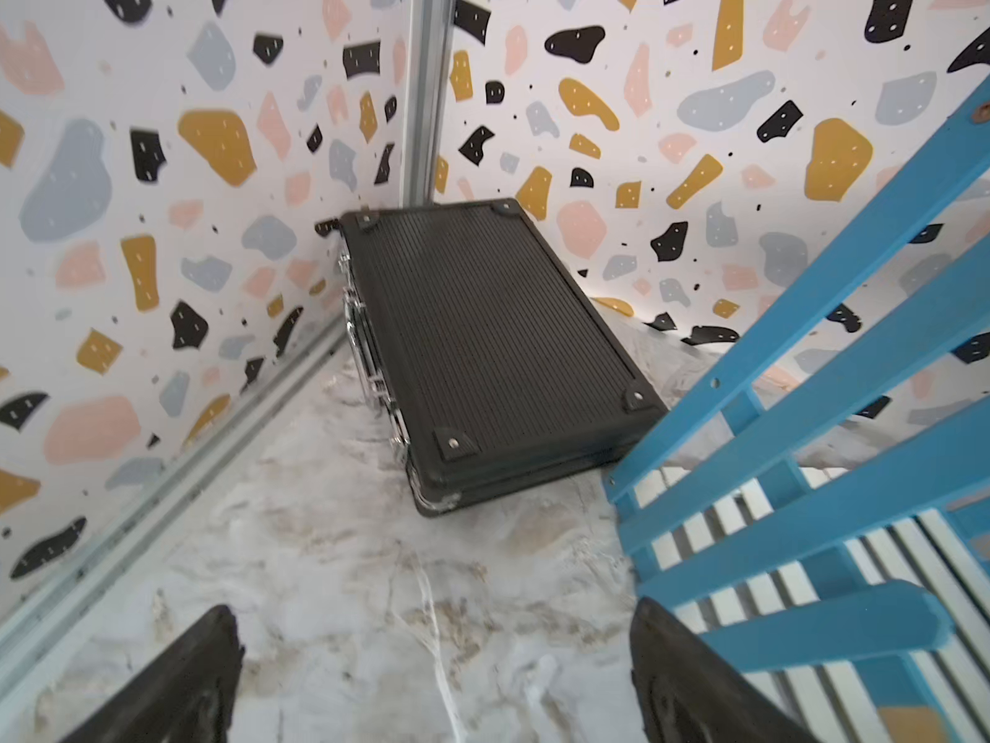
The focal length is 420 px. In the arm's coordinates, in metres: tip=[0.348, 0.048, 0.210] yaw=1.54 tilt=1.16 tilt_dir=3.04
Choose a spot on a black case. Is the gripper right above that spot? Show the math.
Black case: at (490, 360)
Spot straight below the gripper: (383, 697)
Gap right in the picture ≈ 0.064 m
Gap up in the picture ≈ 0.199 m
Picture right, in the arm's axes = (cos(yaw), sin(yaw)) = (cos(1.54), sin(1.54)) = (0.031, 1.000)
Picture up, in the arm's axes = (-sin(yaw), cos(yaw)) = (-1.000, 0.031)
Move = gap right × picture right + gap up × picture up = 0.064 × (0.031, 1.000) + 0.199 × (-1.000, 0.031) = (-0.197, 0.070) m
New position = tip + move = (0.348, 0.048) + (-0.197, 0.070) = (0.151, 0.118) m
Distance to move = √((-0.197)² + 0.070²) = 0.209 m
Lined up (within 0.02 m)? 0.209 ≥ 0.02, so no
